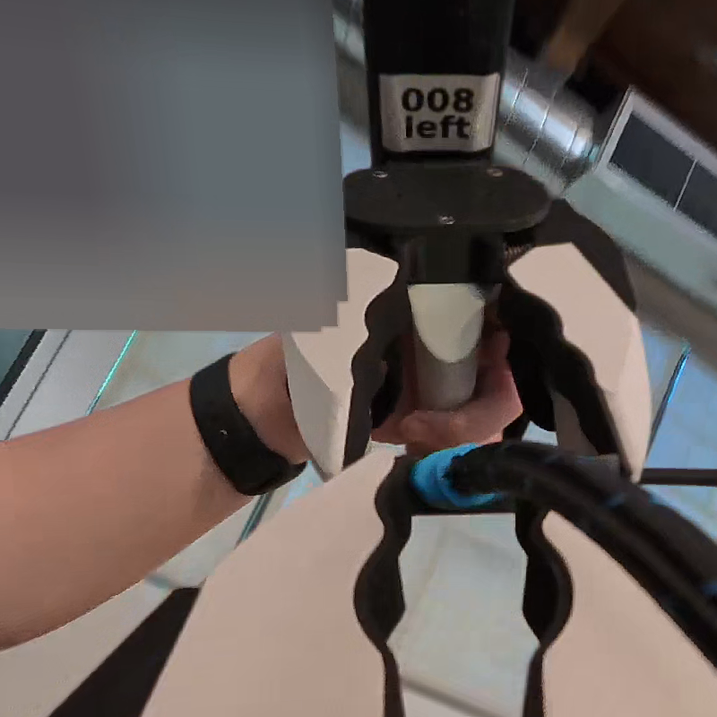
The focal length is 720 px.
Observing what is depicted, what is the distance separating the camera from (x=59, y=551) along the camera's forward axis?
334mm

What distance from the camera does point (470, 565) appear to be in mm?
3085

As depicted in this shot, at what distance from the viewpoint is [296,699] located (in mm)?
75

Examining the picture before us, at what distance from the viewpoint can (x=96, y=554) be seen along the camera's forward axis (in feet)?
1.106

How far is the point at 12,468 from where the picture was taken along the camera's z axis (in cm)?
34.2

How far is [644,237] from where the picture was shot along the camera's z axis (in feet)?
8.924

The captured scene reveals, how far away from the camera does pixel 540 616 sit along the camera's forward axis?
0.094 metres
